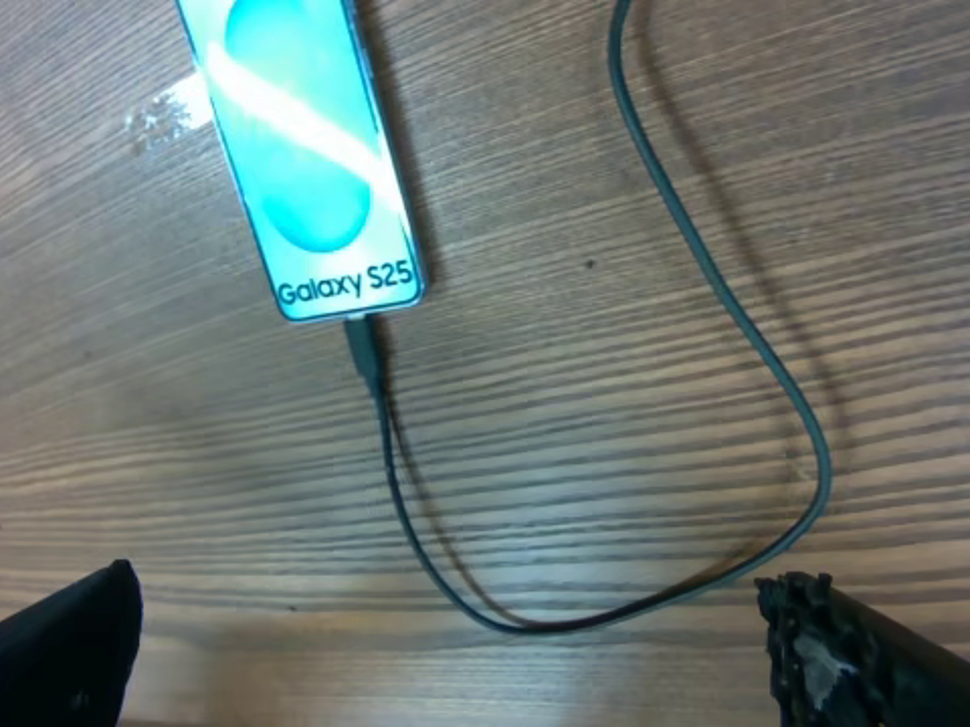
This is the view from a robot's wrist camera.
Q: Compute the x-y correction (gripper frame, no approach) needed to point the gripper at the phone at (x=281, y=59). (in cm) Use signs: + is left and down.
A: [+6.3, -7.3]
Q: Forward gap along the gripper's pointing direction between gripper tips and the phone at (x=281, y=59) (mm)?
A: 184
